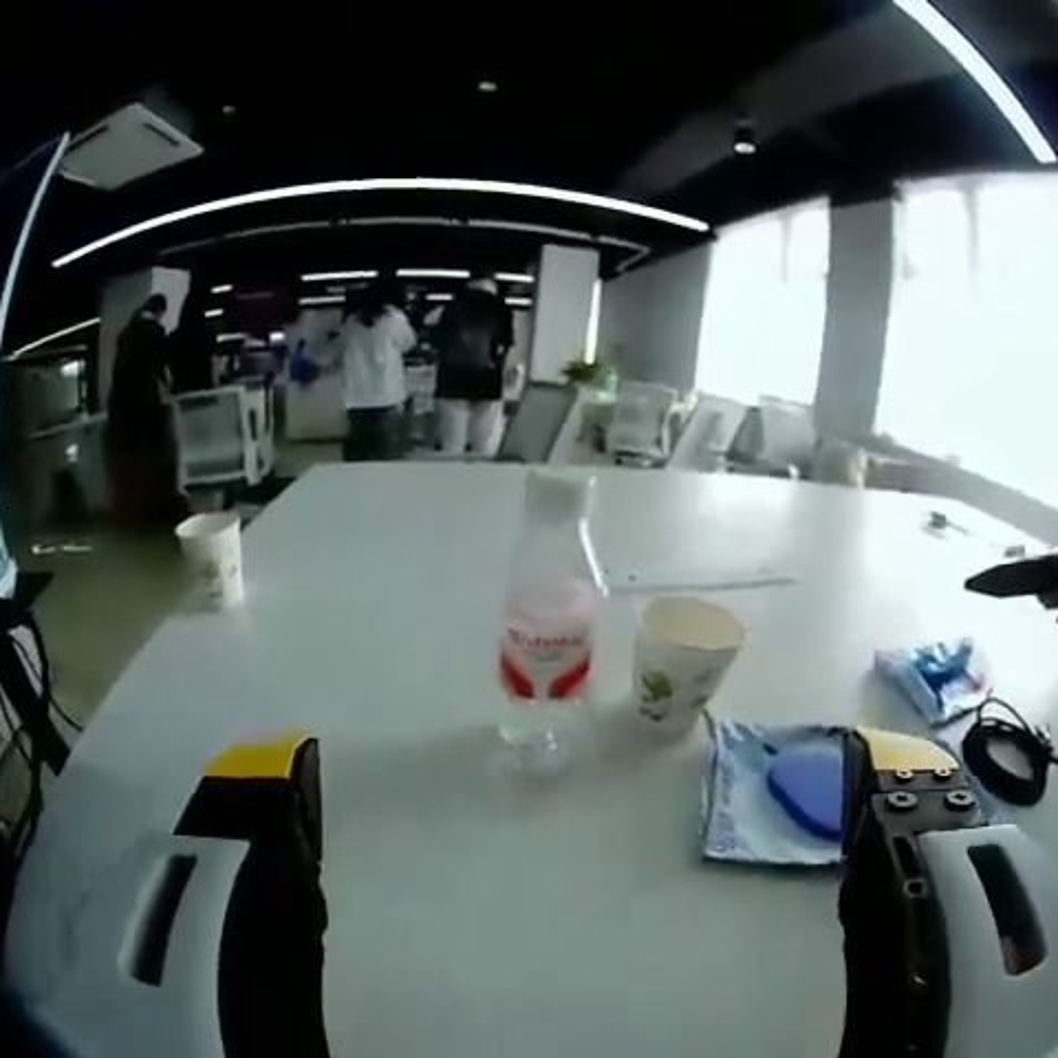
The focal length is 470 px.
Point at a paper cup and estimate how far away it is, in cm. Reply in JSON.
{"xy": [684, 657], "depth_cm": 26.1}
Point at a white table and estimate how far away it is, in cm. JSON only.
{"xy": [413, 552], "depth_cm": 54.2}
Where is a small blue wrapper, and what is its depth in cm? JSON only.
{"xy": [931, 673], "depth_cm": 32.3}
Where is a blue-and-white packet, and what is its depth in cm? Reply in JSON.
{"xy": [770, 790], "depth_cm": 24.1}
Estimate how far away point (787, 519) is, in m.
0.845
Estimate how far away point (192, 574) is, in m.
0.344
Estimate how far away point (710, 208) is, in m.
3.496
